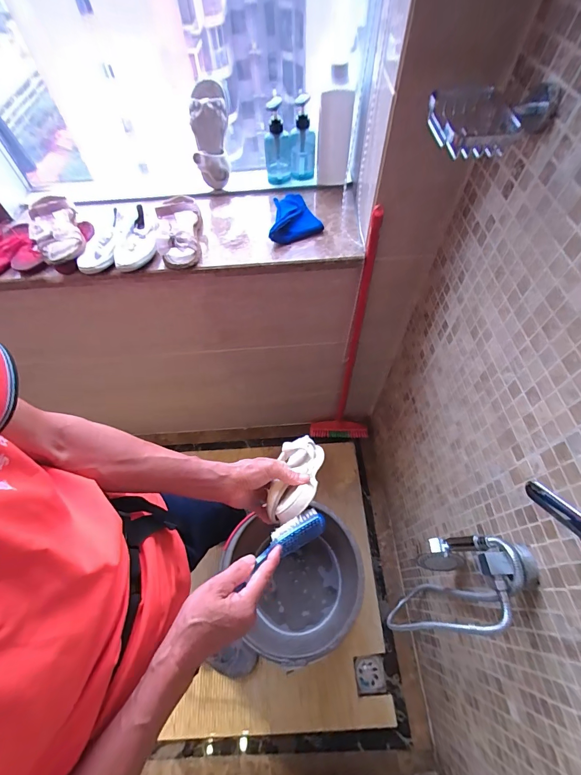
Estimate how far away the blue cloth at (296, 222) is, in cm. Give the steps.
Opposite edges: (269, 229), (323, 229)
Real size: about 12.2 cm
Size in pixels = 323 - 269 = 54 px
Focal length: about 330 px
Distance from the camera = focal length * real size / size in pixels = 330 * 12.2 / 54 = 74.6 cm
